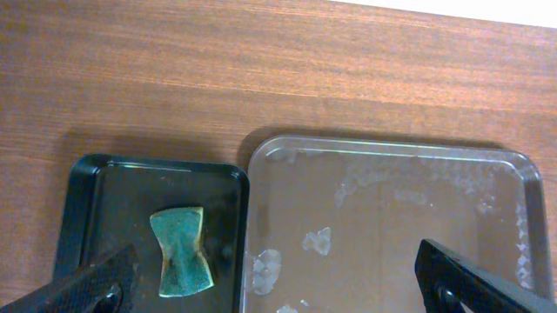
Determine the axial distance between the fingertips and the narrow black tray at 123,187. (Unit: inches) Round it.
8 in.

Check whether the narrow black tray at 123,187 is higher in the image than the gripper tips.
Yes.

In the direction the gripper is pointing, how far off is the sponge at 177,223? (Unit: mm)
172 mm.

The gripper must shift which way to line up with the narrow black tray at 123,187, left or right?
Left.

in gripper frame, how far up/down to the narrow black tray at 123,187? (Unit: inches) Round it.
4 in down.

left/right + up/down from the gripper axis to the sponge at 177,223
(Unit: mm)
111 mm to the left and 127 mm down.

